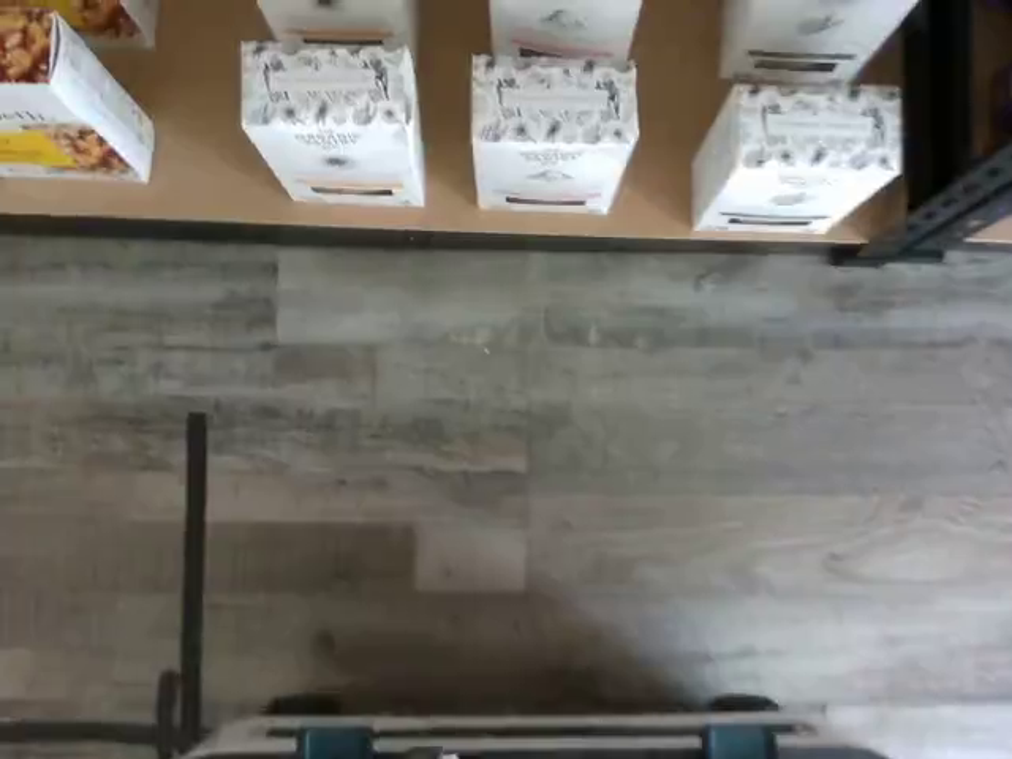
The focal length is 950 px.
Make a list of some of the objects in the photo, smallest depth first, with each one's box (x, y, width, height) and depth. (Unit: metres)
white pasta box: [693, 84, 210, 150]; 0.696 m
white pasta box: [242, 43, 183, 164]; 0.697 m
white tea box: [471, 55, 168, 158]; 0.698 m
white pasta box: [0, 9, 155, 173]; 0.729 m
white pasta box: [721, 0, 196, 84]; 0.810 m

